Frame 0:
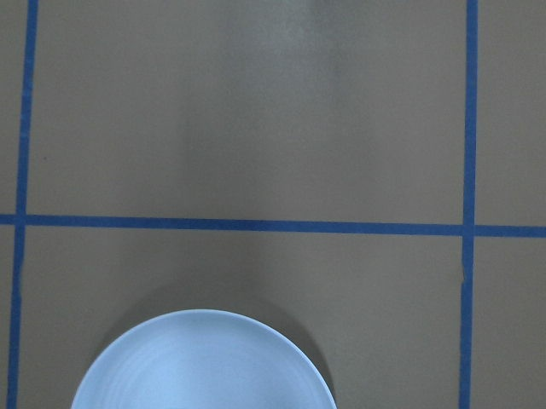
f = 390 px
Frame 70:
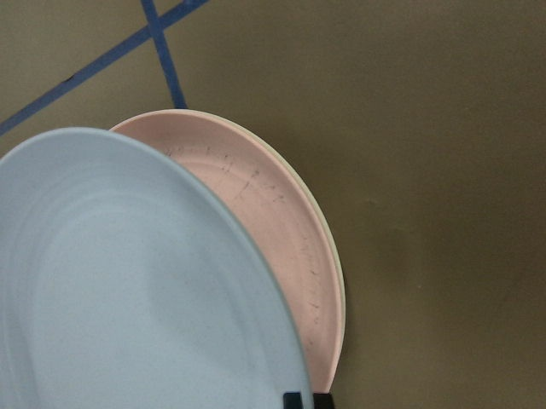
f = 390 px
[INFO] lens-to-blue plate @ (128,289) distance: 18.8 cm
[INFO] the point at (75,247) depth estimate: 19.6 cm
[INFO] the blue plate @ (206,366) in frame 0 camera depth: 34.8 cm
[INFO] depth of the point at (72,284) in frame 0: 35.8 cm
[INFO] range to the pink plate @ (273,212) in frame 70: 23.5 cm
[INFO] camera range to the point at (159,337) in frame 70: 18.4 cm
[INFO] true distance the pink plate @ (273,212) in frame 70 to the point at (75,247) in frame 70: 10.7 cm
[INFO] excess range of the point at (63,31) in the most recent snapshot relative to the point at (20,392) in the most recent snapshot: 10.2 cm
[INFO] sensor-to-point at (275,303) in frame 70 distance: 16.1 cm
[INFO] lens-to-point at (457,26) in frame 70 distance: 20.3 cm
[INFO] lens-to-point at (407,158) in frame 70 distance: 22.0 cm
